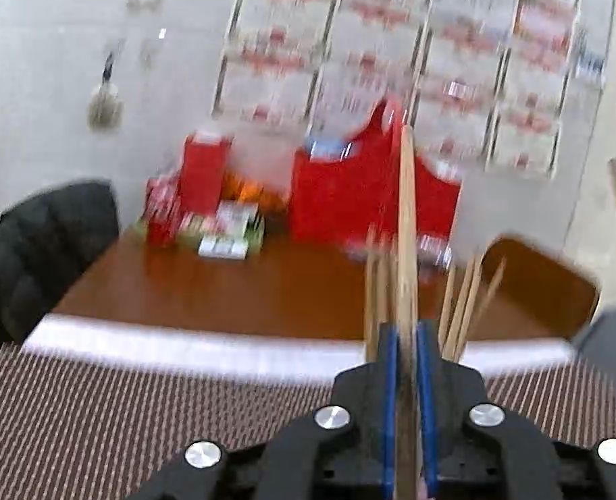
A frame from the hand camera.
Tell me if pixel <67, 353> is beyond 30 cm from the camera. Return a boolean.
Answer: True
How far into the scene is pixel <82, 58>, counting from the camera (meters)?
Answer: Roughly 0.951 m.
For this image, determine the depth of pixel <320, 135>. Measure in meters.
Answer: Roughly 1.102 m.
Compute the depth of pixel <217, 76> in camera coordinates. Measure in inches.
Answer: Roughly 40.2 in.
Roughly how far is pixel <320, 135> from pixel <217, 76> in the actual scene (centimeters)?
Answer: Roughly 32.7 cm.
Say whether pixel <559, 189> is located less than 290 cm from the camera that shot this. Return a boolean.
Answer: True
